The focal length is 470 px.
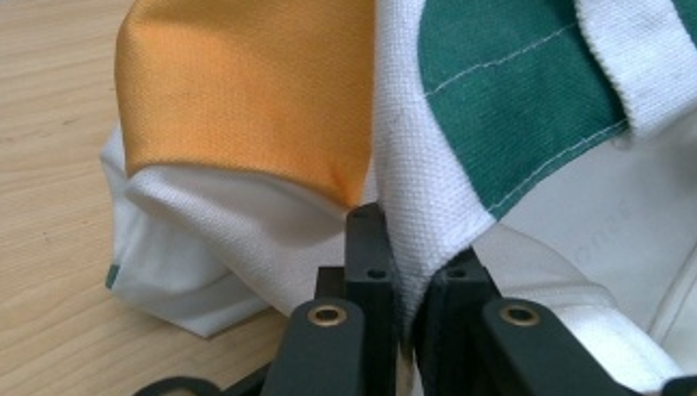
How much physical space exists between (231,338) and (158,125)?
4.96 inches

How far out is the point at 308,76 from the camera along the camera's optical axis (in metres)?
0.142

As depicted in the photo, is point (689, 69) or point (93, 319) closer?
point (689, 69)

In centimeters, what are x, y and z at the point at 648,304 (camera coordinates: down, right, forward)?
(5.0, 14.2, 21.8)

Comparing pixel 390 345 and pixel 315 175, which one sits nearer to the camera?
pixel 390 345

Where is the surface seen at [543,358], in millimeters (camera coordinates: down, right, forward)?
(21, 25, 60)

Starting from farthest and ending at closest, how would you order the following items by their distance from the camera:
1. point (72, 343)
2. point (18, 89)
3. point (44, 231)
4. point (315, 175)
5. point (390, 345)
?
point (18, 89), point (44, 231), point (72, 343), point (315, 175), point (390, 345)

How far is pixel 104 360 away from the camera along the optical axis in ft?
0.639

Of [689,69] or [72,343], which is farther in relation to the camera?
[72,343]

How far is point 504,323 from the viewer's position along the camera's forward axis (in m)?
0.068

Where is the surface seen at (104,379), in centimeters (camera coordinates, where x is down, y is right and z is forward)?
(7.5, -10.1, 19.0)

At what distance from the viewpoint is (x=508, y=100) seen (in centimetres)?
8.2

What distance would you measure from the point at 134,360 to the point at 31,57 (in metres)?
0.274

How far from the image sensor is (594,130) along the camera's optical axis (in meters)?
0.082

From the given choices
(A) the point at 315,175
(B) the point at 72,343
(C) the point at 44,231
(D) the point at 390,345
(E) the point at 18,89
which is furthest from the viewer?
(E) the point at 18,89

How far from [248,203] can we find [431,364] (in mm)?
65

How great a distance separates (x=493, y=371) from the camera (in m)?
0.066

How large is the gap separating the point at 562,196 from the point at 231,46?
182 millimetres

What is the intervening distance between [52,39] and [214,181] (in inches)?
13.60

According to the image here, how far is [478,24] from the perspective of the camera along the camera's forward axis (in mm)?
83

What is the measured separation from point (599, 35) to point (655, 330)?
18.3cm

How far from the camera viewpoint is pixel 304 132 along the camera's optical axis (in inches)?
5.56

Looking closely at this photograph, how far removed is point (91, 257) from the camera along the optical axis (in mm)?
228
